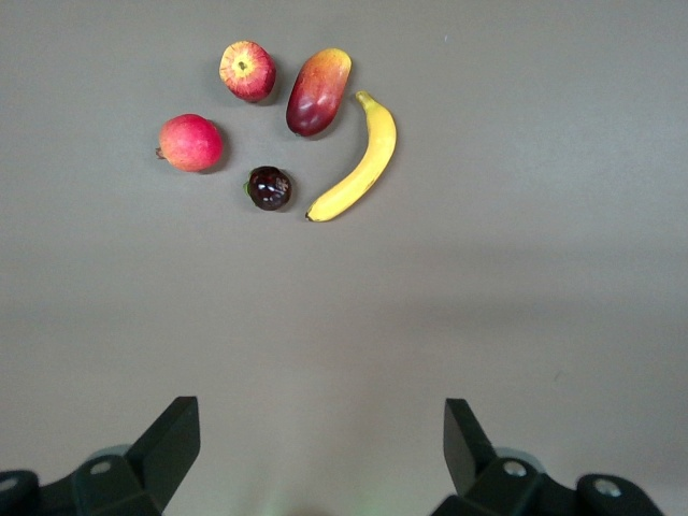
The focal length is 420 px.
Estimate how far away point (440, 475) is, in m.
0.68
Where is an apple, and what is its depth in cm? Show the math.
Pixel: (247, 71)
Opposite edges: (229, 89), (265, 53)
Size in the image = √((265 − 229)² + (89 − 53)²) = 51 px
Actual size ≈ 6.5 cm
Depth = focal length × actual size ÷ size in the image = 420 × 6.5 ÷ 51 = 53.5 cm
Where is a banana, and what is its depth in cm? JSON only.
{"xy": [373, 163], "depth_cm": 56.3}
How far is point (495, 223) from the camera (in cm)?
61.0
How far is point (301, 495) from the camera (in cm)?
69.1
